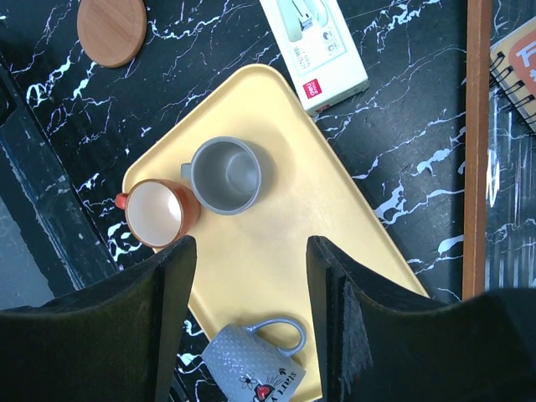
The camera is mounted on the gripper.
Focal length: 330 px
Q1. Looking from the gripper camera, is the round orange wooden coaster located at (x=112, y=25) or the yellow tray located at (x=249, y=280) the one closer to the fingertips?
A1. yellow tray

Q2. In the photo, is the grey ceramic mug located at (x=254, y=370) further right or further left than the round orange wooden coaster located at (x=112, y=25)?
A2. right

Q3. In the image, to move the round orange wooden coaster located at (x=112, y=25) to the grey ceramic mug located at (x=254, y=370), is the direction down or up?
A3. down

